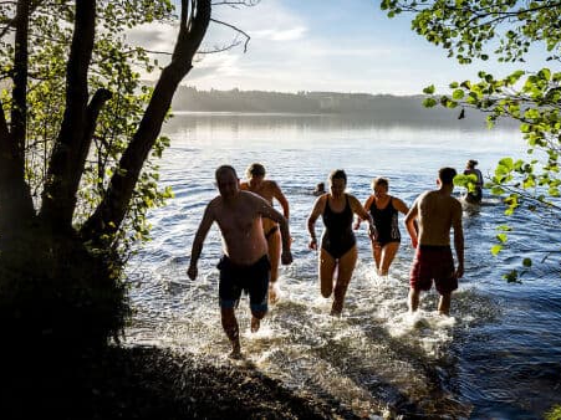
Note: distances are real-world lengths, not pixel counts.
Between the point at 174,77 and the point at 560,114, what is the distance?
4.45 m

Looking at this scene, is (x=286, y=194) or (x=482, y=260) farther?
(x=286, y=194)

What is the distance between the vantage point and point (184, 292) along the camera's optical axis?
29.2ft

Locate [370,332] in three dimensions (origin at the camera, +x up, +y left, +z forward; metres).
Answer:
(-1.99, -1.45, 7.09)

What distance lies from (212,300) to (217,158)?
30.2m

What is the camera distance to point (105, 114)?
6018mm

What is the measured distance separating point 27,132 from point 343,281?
5.49 metres

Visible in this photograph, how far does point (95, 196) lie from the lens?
6665 millimetres

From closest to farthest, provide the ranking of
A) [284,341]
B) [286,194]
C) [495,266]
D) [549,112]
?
1. [549,112]
2. [284,341]
3. [495,266]
4. [286,194]

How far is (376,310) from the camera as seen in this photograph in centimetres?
808

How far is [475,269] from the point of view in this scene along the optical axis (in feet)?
36.3

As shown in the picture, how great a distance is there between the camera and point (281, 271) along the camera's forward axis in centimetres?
1054

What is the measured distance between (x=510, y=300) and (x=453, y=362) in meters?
3.61

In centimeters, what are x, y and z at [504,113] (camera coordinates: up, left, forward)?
(84, -196, 386)

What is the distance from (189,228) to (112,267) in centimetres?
927

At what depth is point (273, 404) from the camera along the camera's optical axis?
4683mm

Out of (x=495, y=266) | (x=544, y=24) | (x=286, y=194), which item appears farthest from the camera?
(x=286, y=194)

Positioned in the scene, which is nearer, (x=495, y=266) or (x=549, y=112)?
(x=549, y=112)

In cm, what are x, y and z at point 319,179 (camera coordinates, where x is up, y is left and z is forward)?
(191, -240, 2717)

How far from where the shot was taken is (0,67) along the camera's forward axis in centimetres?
604

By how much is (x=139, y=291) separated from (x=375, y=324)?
4.77 m

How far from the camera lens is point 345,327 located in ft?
23.8

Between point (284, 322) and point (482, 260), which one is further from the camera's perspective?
point (482, 260)
